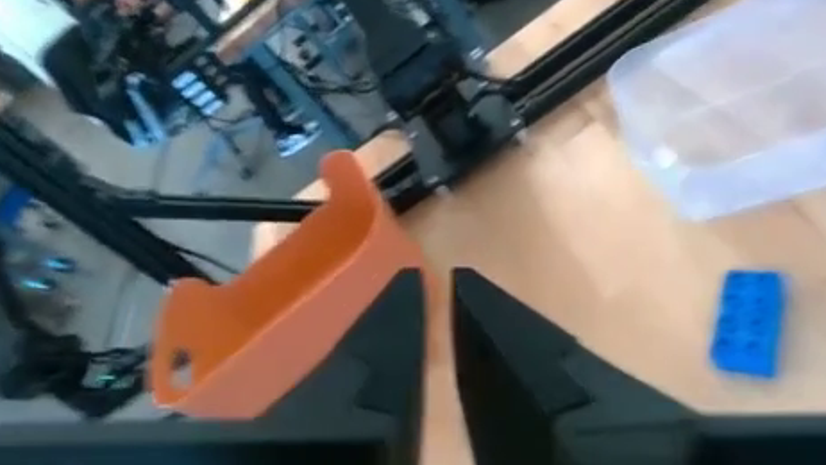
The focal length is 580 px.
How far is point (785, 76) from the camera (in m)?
0.468
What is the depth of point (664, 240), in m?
0.440
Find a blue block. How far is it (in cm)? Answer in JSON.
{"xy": [746, 335], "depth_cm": 34.4}
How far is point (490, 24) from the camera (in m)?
2.562
